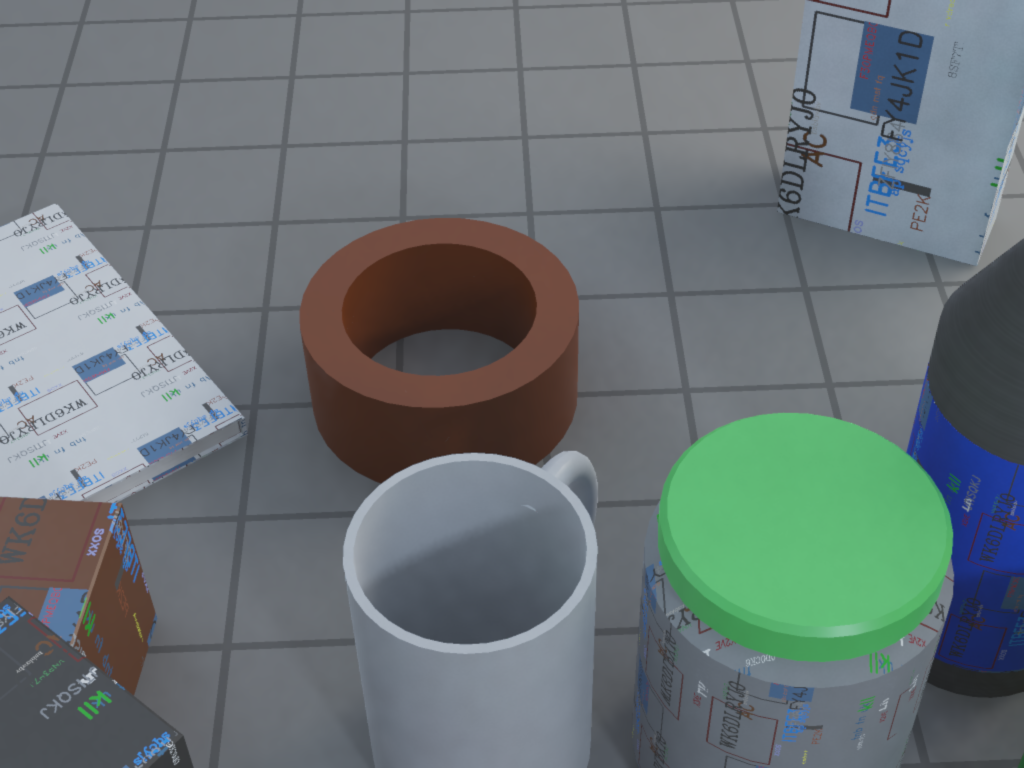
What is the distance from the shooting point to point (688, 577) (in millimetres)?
415

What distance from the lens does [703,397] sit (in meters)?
0.63

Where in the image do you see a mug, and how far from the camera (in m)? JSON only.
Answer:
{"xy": [477, 585], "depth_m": 0.511}

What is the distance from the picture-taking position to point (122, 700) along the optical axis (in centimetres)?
34.3

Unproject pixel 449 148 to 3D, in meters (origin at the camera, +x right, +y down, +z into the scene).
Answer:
(-0.030, -0.115, 0.749)

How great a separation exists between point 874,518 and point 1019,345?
0.06 m

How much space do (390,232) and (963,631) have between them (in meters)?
0.28

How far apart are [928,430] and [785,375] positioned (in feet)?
0.55

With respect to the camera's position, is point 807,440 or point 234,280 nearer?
point 807,440

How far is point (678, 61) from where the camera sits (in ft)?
2.62

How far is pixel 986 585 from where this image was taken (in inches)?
19.05

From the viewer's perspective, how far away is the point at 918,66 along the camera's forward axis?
24.70 inches

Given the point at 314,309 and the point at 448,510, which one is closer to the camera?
the point at 448,510

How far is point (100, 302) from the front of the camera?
659 mm

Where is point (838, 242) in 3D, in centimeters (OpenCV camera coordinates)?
(14.7, -6.4, 69.4)

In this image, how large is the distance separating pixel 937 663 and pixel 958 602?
0.115ft

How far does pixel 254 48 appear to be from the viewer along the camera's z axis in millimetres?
813

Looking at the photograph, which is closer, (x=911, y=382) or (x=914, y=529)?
(x=914, y=529)
